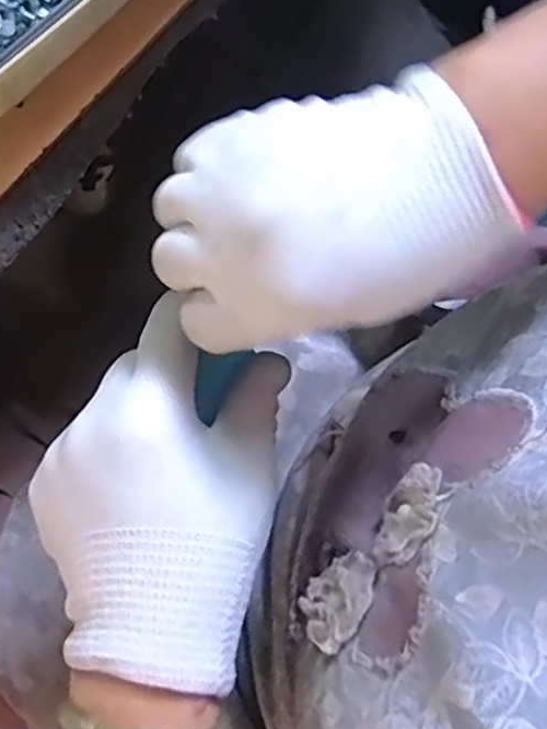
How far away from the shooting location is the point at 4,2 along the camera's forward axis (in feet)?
0.85

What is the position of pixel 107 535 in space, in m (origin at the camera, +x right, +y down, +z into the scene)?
(-0.058, 0.054, 0.247)

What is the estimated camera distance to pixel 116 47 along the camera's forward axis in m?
0.30

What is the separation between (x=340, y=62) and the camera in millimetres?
502

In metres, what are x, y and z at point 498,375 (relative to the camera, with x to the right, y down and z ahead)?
(0.077, 0.000, 0.268)

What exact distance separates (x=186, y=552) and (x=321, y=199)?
0.403ft

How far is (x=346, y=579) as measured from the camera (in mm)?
265

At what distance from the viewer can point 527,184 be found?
0.22 metres

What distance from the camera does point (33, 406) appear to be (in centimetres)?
55.0

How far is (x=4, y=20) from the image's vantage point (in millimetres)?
259

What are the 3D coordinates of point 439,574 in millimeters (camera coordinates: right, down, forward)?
(44, 56, 226)

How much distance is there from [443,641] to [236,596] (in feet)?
0.23

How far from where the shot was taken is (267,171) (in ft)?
0.70

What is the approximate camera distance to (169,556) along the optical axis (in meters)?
0.24

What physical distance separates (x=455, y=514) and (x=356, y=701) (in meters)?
0.06
